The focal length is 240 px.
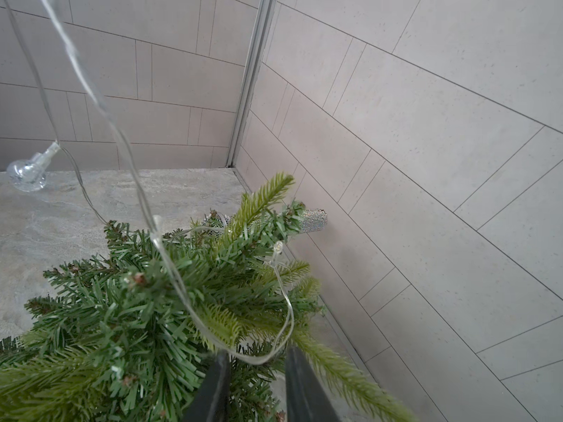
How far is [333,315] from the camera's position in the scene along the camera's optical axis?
0.592 meters

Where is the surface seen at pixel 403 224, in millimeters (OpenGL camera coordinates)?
(215, -25, -445)

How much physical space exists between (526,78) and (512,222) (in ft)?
0.532

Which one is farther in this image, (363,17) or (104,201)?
(104,201)

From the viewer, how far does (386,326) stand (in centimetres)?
48.6

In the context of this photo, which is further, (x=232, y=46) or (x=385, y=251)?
(x=232, y=46)

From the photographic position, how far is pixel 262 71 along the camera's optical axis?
0.720 m

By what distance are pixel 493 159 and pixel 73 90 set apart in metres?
0.858

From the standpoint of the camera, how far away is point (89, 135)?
0.632 m

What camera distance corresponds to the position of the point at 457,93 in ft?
1.211

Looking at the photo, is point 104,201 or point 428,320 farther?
point 104,201

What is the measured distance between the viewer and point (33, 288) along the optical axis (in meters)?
0.375

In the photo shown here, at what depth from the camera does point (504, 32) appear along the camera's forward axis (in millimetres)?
329

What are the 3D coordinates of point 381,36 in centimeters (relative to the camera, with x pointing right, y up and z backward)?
(17.0, 27.9, -44.3)

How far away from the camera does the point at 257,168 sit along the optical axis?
798mm

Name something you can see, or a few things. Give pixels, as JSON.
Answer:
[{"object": "tree", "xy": [150, 310]}]

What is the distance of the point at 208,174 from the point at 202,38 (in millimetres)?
366

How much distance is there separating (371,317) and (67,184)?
797 millimetres
